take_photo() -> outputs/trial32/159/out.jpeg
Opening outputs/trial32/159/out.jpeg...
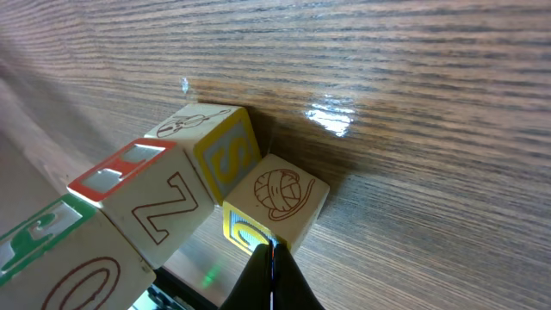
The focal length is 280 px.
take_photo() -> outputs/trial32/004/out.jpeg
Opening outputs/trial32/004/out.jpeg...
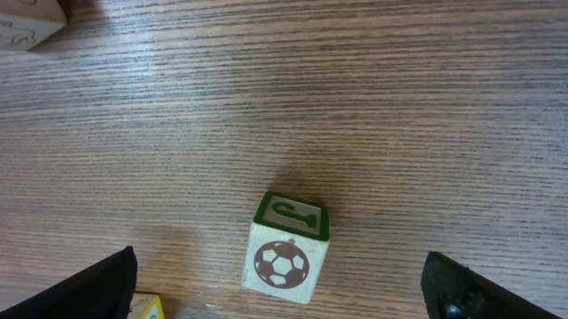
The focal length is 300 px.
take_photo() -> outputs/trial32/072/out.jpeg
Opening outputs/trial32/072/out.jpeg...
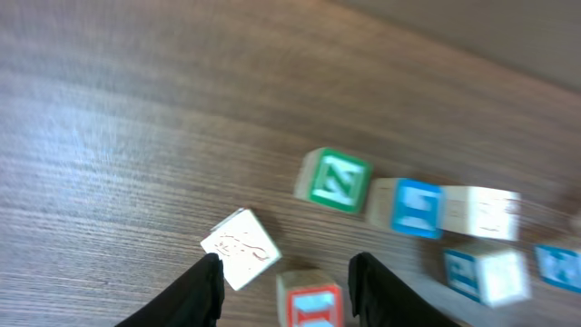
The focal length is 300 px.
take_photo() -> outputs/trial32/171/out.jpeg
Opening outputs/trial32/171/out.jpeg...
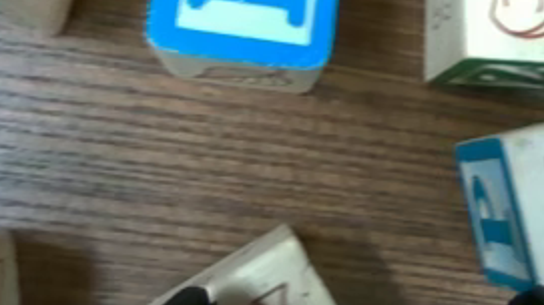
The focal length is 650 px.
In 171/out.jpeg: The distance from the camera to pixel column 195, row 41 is 0.11 metres.
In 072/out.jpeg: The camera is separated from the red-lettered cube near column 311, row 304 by 0.16 metres.
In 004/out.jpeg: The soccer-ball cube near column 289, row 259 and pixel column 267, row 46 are 0.08 metres apart.
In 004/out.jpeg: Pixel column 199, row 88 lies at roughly 0.13 metres from the camera.
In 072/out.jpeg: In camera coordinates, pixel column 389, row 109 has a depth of 0.21 metres.
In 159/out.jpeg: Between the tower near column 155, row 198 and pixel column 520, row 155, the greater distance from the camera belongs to the tower near column 155, row 198.
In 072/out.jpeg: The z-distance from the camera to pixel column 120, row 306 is 0.17 metres.
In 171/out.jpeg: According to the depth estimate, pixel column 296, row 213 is 0.14 metres from the camera.
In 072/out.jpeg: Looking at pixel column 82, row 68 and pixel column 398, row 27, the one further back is pixel column 398, row 27.
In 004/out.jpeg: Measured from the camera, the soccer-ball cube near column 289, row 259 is 0.11 metres away.
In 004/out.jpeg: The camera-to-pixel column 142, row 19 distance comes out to 0.12 metres.
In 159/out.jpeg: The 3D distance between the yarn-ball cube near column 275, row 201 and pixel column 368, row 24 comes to 0.06 metres.
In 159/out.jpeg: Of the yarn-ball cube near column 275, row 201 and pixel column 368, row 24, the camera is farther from the yarn-ball cube near column 275, row 201.
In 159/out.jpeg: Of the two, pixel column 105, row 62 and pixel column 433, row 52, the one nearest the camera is pixel column 433, row 52.
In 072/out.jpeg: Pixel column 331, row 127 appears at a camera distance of 0.20 metres.
